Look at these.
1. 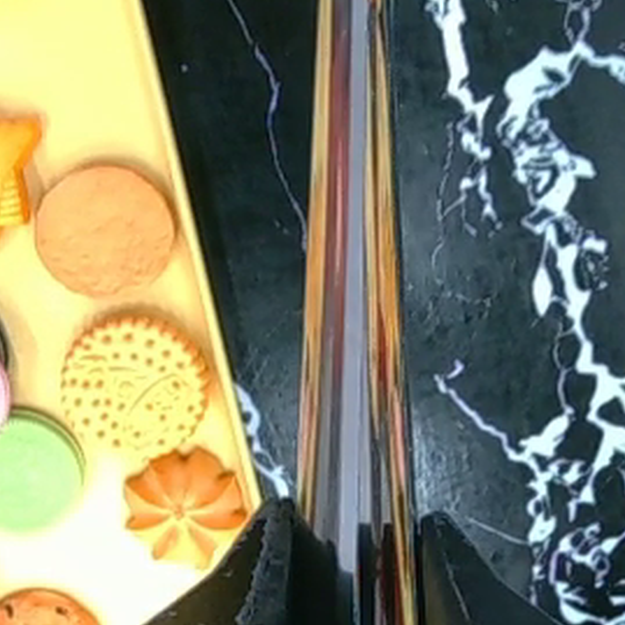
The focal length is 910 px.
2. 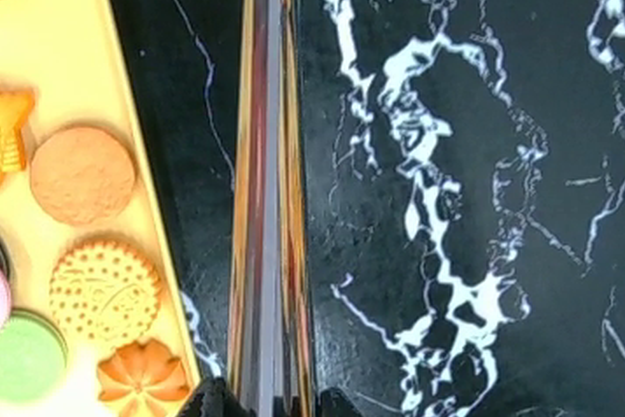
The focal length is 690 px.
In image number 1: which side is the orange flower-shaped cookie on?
left
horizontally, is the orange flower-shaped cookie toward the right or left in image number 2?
left
